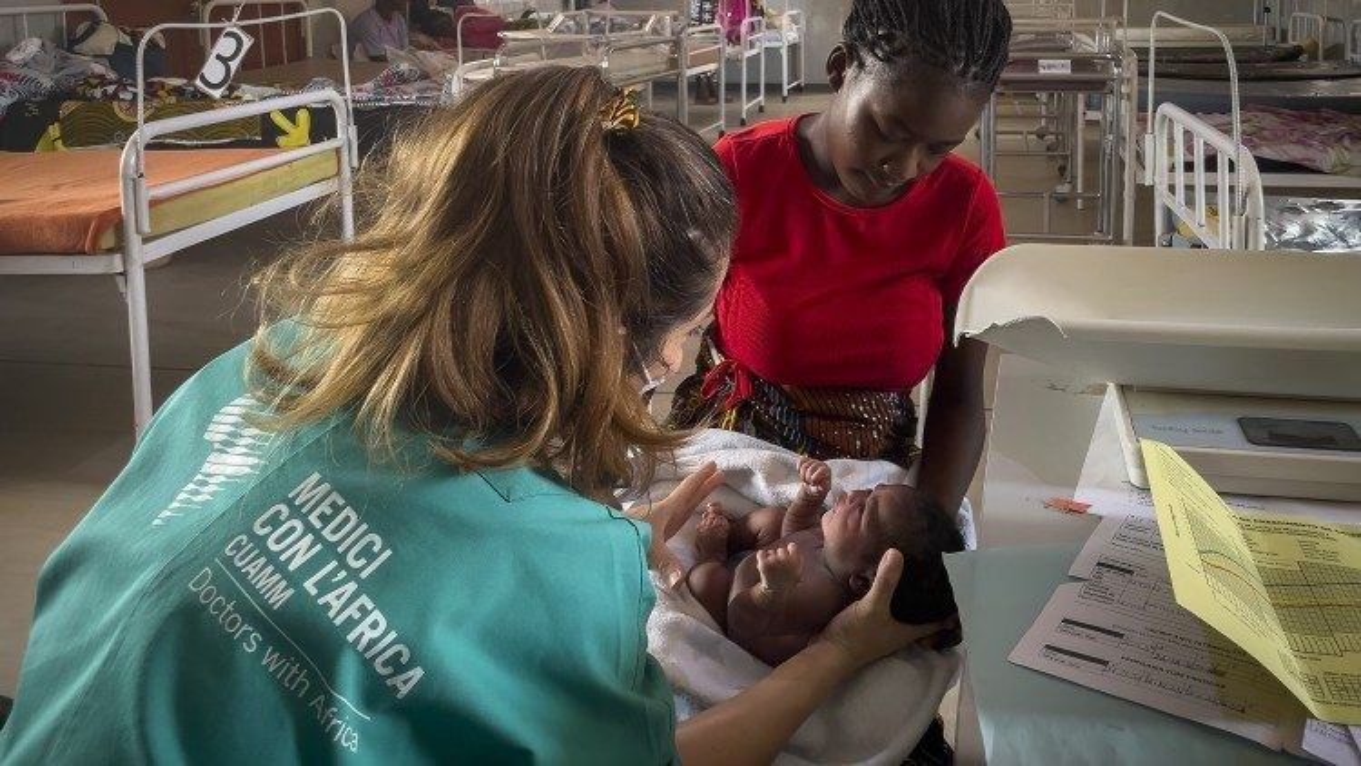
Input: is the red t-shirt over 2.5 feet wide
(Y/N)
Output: N
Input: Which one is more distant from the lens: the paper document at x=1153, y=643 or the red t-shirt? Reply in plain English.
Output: Comparing the paper document at x=1153, y=643 with the red t-shirt, the object at greater depth is the red t-shirt.
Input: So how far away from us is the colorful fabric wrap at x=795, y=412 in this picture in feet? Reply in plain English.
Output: From where the picture was taken, the colorful fabric wrap at x=795, y=412 is about 10.2 feet away.
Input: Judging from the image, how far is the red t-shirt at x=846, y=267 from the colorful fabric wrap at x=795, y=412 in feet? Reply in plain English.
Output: Measured point to point, the red t-shirt at x=846, y=267 and the colorful fabric wrap at x=795, y=412 are 0.8 feet apart.
